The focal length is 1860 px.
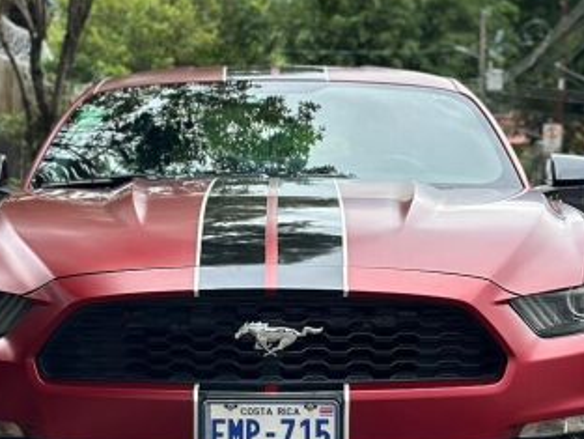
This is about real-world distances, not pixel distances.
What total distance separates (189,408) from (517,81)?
63136 millimetres

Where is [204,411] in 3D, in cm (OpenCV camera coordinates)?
(-23, 50, 484)

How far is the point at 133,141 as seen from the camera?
652cm

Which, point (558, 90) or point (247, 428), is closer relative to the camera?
point (247, 428)

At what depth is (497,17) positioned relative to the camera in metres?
65.2

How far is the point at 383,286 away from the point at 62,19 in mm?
47204

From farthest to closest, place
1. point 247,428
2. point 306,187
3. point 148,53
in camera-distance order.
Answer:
1. point 148,53
2. point 306,187
3. point 247,428

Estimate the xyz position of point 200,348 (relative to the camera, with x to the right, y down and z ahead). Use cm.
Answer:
(-24, 34, 491)

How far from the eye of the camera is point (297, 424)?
4847 millimetres

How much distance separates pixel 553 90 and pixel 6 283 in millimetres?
64064

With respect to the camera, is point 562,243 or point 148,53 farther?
point 148,53

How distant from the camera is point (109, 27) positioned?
5472 cm

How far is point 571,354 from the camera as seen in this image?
5030 mm

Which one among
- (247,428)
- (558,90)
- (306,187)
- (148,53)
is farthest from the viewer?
(558,90)

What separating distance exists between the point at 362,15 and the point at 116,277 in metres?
53.5

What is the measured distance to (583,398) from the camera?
5.04 meters

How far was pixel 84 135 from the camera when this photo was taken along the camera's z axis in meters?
6.64

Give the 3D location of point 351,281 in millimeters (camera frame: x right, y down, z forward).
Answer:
(158, 163, 4923)

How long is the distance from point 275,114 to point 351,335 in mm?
1829

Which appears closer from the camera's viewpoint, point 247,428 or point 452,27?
point 247,428

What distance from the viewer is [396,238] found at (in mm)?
5187

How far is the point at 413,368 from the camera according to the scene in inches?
194

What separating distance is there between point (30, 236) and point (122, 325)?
52 cm
